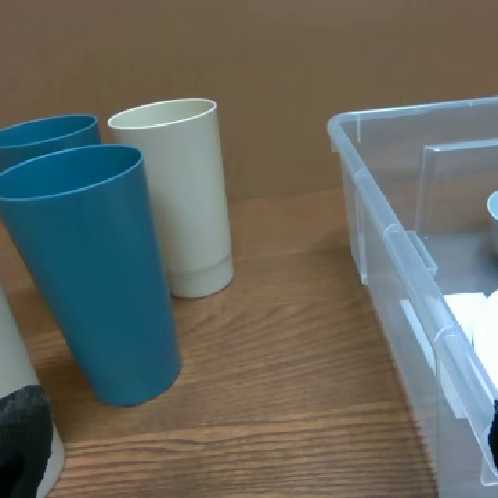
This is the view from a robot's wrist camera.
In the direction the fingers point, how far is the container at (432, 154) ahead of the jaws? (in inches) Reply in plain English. The approach depth from the fingertips to the container at (432, 154) is about 14.3 inches.
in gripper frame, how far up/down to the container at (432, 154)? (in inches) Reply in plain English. In the gripper's own frame, the vertical correction needed to align with the container at (432, 154) is 1.4 inches down.
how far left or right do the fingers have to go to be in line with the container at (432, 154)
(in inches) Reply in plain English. Centering the tool tip on the container at (432, 154) calls for a sideways translation of 6.0 inches to the right.
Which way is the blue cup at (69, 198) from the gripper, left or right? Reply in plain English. The blue cup at (69, 198) is positioned to the gripper's left.
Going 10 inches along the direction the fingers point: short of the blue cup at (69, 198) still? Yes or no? No
